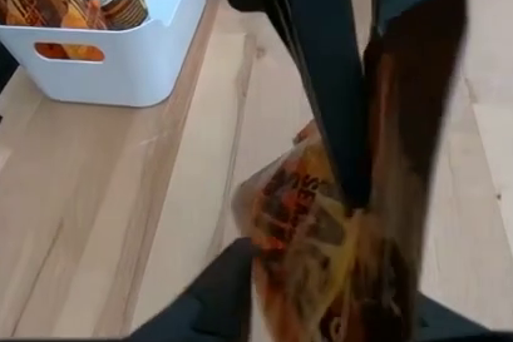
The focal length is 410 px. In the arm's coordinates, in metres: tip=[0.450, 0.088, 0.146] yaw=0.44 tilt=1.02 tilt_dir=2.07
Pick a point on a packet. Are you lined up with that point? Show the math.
Packet: at (343, 268)
Going straight down, the gripper lands at: (282, 252)
Gap right in the image ~ 0.012 m
Gap up in the image ~ -0.015 m
Image right, in the arm's axes = (cos(yaw), sin(yaw)) = (cos(0.44), sin(0.44)) = (0.905, 0.426)
Image up, in the arm's axes = (-sin(yaw), cos(yaw)) = (-0.426, 0.905)
Move = gap right * image right + gap up * image up = 0.012 * (0.905, 0.426) + (-0.015) * (-0.426, 0.905) = (0.017, -0.008) m
Target = tip + move = (0.450, 0.088) + (0.017, -0.008) = (0.467, 0.080) m
Distance to move = sqrt(0.017**2 + (-0.008)**2) = 0.019 m
Lined up (within 0.02 m)? 0.019 < 0.02, so yes
